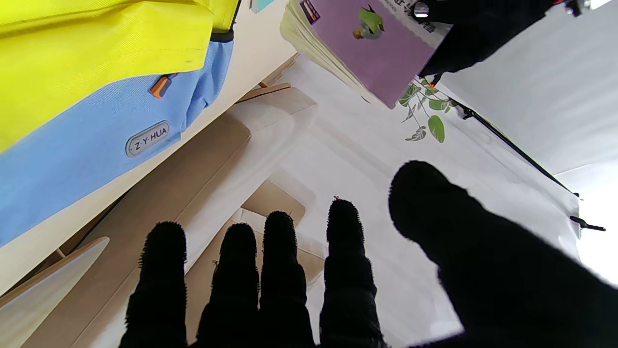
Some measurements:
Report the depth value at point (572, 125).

845 mm.

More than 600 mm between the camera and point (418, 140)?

Yes.

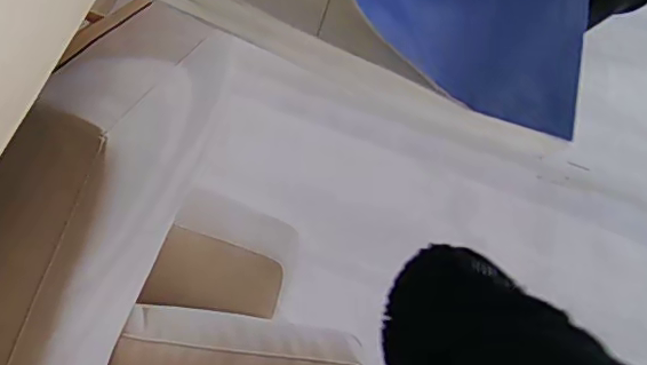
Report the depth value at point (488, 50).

198 mm.

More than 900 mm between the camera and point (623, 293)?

No.

